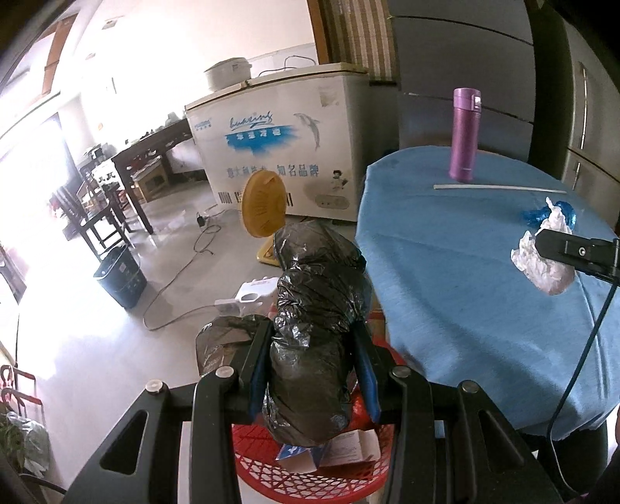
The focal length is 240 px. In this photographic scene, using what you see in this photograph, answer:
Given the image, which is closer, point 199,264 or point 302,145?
point 302,145

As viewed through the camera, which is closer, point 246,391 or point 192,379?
point 246,391

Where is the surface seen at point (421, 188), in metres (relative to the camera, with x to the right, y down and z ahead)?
(0.225, -0.158, 0.428)

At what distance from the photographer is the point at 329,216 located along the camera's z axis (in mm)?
1345

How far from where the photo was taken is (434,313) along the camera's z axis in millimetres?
236

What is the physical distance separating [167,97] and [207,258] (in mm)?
2127

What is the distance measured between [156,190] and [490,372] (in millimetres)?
3436

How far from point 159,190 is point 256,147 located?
2.232m

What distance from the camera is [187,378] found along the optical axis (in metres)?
0.823

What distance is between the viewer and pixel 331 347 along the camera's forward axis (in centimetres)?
9.2

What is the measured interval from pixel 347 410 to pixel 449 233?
0.330 metres

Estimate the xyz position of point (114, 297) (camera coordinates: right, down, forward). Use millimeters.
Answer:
(-1175, 191, 1066)

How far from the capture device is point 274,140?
111.8 centimetres

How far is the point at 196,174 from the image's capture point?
8.047 ft

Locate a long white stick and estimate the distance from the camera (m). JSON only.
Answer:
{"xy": [500, 187], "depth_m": 0.413}

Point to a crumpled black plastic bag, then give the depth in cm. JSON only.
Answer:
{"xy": [318, 310], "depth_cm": 10.4}

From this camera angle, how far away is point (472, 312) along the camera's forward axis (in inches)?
8.74

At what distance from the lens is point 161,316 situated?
1082mm
